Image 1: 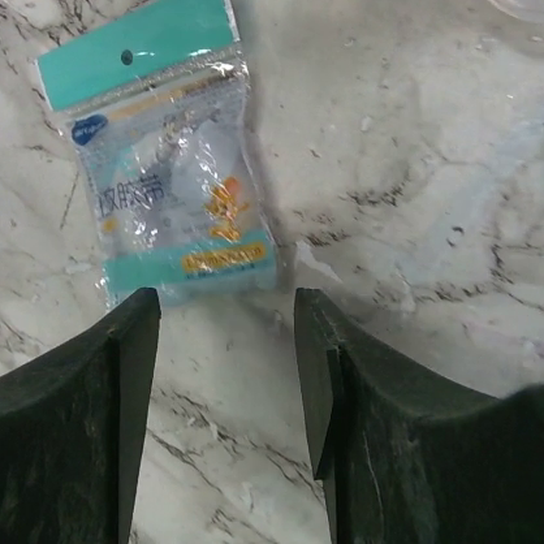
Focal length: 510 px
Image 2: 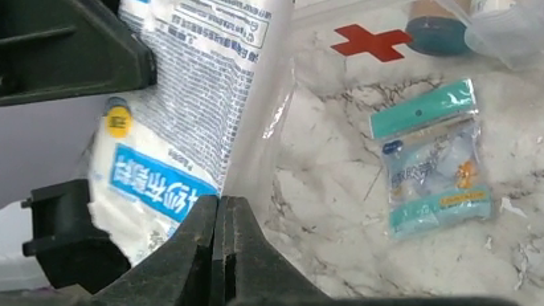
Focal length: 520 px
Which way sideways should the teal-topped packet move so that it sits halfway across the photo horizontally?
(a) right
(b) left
(b) left
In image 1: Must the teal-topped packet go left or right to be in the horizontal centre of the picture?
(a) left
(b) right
(b) right
